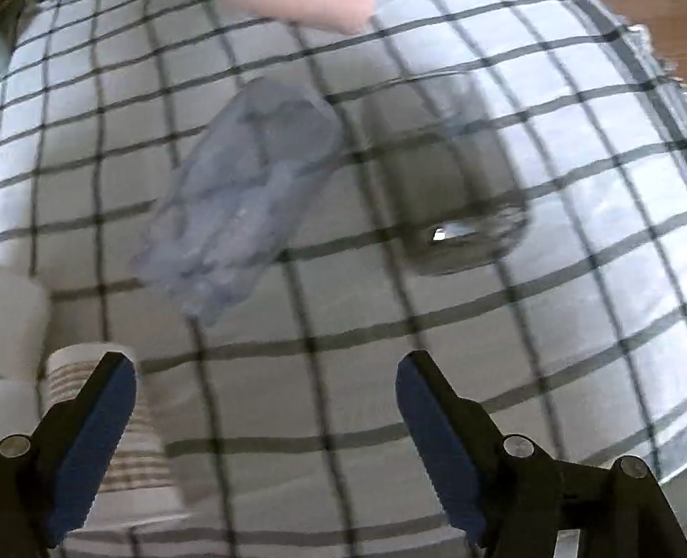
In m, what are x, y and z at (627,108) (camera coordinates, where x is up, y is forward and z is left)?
(0.117, 0.260, -0.220)

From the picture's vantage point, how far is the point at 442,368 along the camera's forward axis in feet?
0.723

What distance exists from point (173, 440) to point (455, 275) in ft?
0.582

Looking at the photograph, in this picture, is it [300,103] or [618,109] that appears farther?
[618,109]

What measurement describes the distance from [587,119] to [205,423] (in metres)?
0.311

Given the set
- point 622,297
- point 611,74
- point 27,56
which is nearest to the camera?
point 622,297

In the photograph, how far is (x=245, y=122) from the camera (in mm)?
202

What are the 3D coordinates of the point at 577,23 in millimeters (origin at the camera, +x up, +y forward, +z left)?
(205, 288, -210)

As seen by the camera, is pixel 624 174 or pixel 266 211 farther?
pixel 624 174

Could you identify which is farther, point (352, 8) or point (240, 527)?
point (352, 8)

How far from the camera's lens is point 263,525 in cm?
20.0

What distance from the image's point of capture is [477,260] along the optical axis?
23.6 centimetres

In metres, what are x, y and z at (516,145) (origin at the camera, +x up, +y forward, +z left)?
(0.081, 0.257, -0.113)

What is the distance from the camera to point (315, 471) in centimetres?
20.8

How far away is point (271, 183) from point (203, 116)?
0.397 feet

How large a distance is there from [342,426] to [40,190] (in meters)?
0.275

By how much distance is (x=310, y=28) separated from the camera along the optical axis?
29.9 cm

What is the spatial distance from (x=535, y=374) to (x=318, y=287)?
0.419ft

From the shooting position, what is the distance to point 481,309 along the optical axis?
0.749 feet

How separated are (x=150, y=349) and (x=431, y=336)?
156 millimetres

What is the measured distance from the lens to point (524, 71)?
27.4cm

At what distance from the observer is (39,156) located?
283 millimetres

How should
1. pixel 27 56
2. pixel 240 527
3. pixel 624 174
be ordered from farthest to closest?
pixel 27 56
pixel 624 174
pixel 240 527
